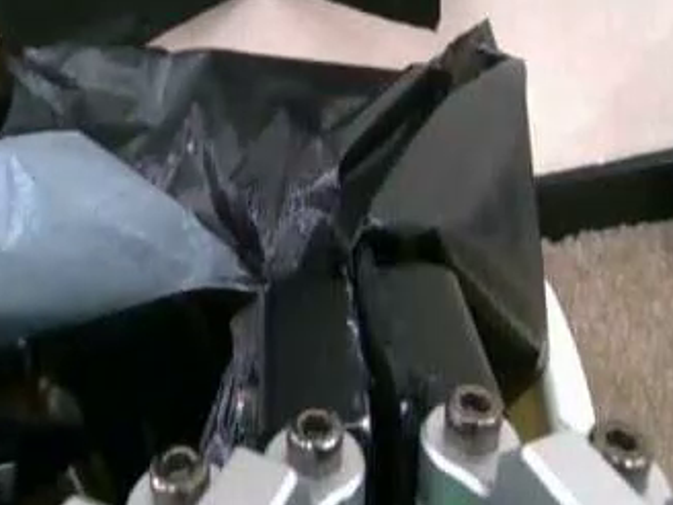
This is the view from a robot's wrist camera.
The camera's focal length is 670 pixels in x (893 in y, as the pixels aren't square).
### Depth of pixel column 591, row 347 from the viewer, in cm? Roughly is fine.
about 52 centimeters

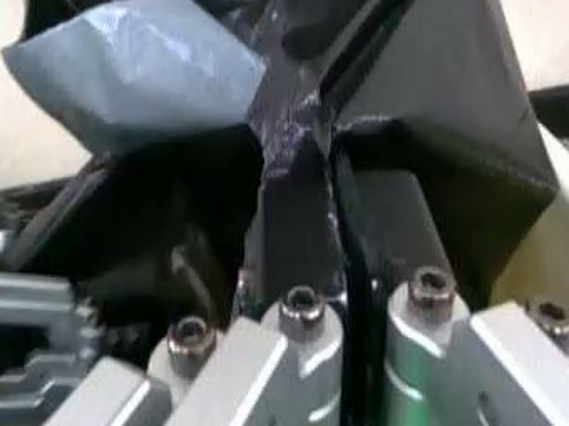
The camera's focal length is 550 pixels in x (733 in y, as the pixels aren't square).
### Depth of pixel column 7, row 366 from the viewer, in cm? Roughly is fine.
about 21 centimeters

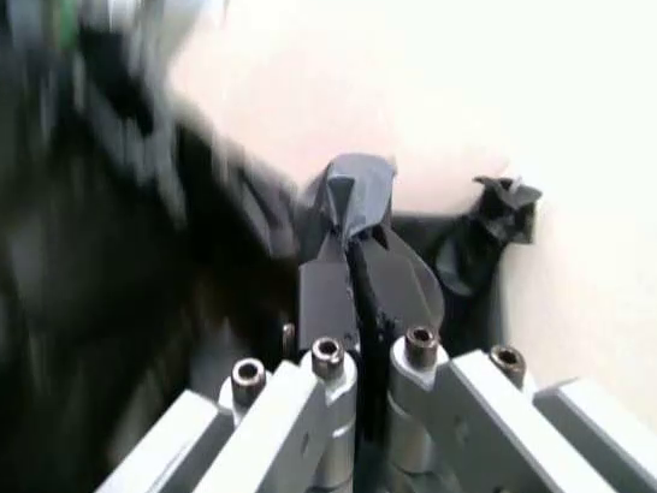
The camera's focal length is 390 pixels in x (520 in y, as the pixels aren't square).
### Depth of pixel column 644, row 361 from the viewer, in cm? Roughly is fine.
about 39 centimeters

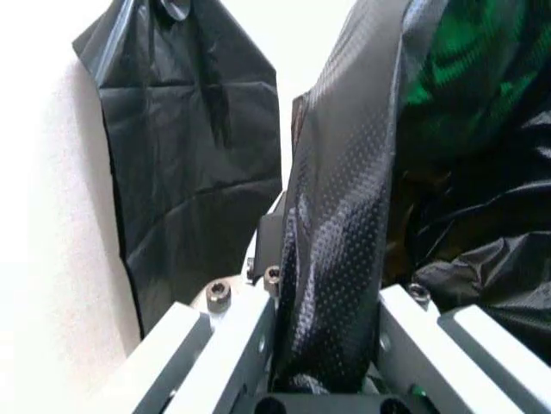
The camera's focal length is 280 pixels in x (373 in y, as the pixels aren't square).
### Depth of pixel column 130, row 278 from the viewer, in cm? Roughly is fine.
about 29 centimeters

